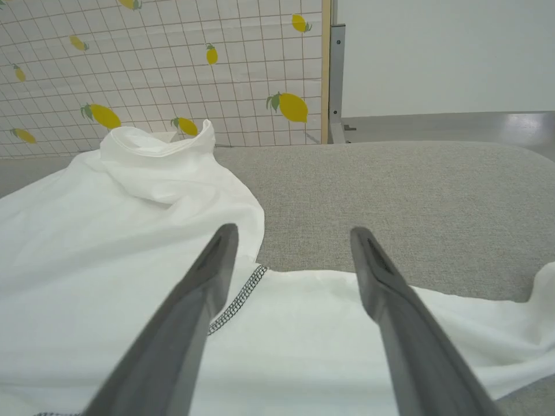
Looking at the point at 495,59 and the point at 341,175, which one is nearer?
the point at 341,175

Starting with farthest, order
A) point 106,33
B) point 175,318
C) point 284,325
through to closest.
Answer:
1. point 106,33
2. point 284,325
3. point 175,318

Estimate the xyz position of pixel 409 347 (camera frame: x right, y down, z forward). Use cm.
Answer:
(3.0, 3.2, 6.3)

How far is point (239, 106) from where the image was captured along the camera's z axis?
2.749 ft

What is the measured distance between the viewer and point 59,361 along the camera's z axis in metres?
0.183

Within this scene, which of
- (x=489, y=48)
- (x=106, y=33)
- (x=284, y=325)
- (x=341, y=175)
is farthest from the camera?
(x=489, y=48)

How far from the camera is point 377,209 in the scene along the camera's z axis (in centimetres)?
26.9

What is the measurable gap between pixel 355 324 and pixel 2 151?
139.6 cm

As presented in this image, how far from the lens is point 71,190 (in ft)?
1.038

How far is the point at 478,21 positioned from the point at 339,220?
0.909 meters

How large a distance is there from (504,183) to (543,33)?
85.5 centimetres

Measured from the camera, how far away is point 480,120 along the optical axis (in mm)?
982

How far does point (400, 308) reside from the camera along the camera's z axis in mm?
72

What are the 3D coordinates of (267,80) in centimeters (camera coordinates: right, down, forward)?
(-2.8, -35.0, 77.7)

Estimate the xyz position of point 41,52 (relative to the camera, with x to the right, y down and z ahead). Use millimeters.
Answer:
(-659, -436, 771)

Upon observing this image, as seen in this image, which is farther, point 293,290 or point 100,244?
point 100,244

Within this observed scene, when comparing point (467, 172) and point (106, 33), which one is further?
point (106, 33)

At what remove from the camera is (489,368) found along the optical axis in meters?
0.168

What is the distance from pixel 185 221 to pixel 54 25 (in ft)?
2.744

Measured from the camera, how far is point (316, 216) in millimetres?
265

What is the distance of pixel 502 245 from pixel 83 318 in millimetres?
342

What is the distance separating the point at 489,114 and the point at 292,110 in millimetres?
712

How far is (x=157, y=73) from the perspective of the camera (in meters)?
0.791
